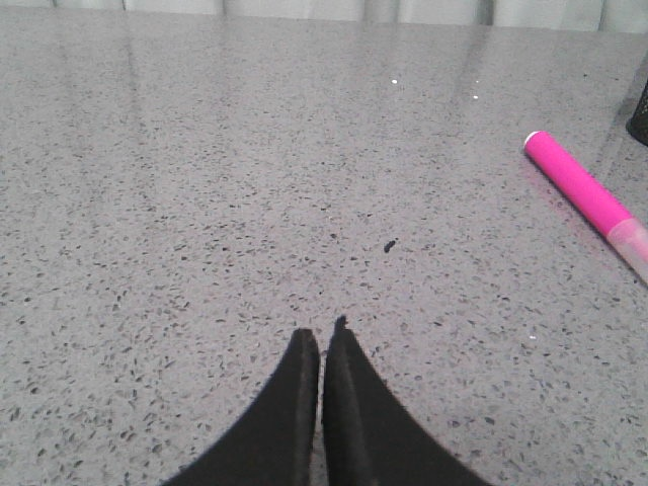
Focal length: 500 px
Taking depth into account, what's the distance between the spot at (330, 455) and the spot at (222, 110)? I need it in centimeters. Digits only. 27.8
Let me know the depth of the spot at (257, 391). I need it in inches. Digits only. 6.3
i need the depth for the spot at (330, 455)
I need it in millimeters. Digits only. 100
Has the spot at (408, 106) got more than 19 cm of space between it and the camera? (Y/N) Y
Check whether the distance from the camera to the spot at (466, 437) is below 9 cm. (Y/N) N
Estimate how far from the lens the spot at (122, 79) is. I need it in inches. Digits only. 14.9
